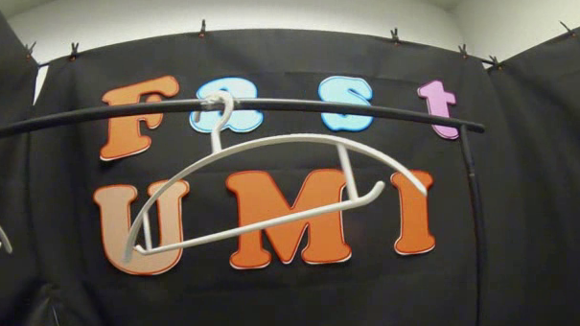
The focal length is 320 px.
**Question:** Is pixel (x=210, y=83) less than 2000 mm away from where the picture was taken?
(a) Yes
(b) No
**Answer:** (a) Yes

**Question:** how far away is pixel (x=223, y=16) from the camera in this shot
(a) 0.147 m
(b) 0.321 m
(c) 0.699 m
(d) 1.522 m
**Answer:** (d) 1.522 m

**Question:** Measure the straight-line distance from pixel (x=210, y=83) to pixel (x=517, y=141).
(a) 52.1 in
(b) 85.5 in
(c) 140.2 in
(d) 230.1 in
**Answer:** (a) 52.1 in

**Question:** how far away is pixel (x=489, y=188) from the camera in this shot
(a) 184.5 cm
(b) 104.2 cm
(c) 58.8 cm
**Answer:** (b) 104.2 cm

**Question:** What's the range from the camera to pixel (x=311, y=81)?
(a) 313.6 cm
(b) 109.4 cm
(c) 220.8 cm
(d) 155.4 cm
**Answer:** (b) 109.4 cm

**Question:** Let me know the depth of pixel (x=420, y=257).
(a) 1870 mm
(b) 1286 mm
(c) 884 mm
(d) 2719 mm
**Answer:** (c) 884 mm

